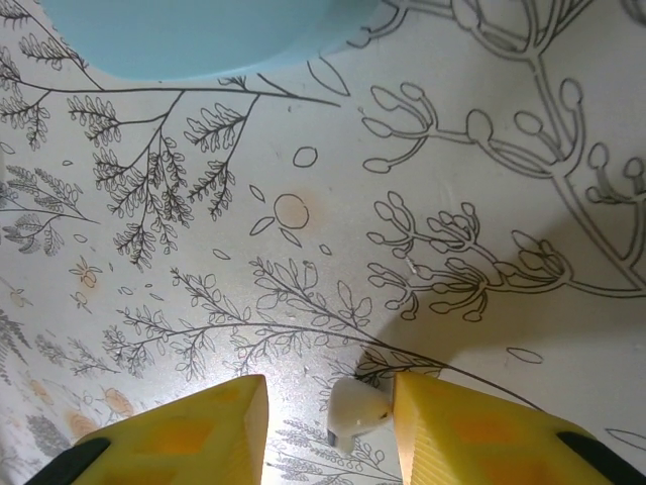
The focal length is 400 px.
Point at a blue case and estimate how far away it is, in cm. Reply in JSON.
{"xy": [202, 35], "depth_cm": 5.3}
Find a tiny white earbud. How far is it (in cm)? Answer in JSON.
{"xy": [355, 409], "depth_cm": 9.5}
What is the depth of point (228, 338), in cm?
12.2
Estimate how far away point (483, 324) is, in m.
0.083
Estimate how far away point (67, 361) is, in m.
0.182
